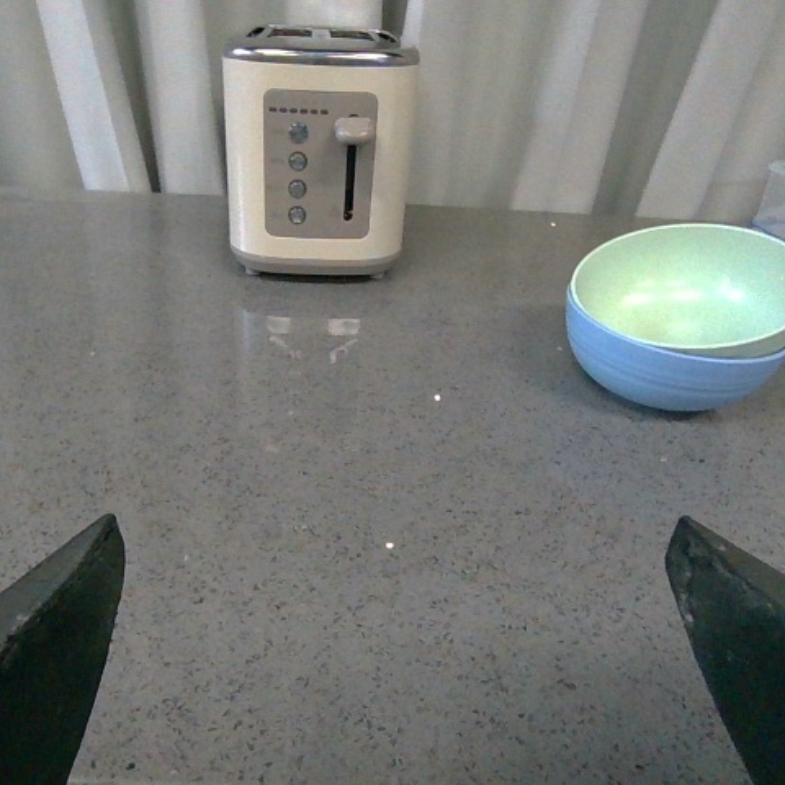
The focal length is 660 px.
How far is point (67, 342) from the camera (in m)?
0.465
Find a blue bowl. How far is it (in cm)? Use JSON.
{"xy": [646, 375], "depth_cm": 37.1}
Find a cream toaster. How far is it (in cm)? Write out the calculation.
Position in the image: (319, 98)
Edge pixels: (226, 149), (410, 151)
Apparent size = √((410 − 226)² + (151 − 149)²) = 184 px
True size ≈ 14.3 cm
Distance = focal length × true size ÷ apparent size = 660 × 14.3 ÷ 184 = 51.3 cm
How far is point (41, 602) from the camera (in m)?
0.077
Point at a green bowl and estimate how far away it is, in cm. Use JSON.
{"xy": [712, 290], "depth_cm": 43.7}
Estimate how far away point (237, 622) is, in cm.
26.4
